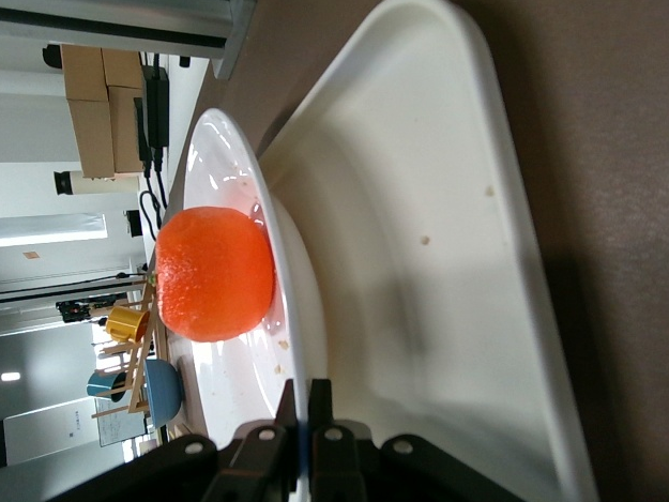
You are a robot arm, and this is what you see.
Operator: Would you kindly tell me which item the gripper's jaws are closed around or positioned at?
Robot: The rim of the white dish.
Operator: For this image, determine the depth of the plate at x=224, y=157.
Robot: 225 millimetres
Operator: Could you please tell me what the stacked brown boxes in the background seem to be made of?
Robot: They seem to be cardboard.
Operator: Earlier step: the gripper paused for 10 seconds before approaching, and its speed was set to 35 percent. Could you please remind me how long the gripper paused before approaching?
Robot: 10 seconds.
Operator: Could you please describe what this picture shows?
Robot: A sideways view shows a black gripper at the rim of a white dish holding an orange fruit, beside a cream tray on a brown surface, with mugs on a wooden rack and cardboard boxes in the background.
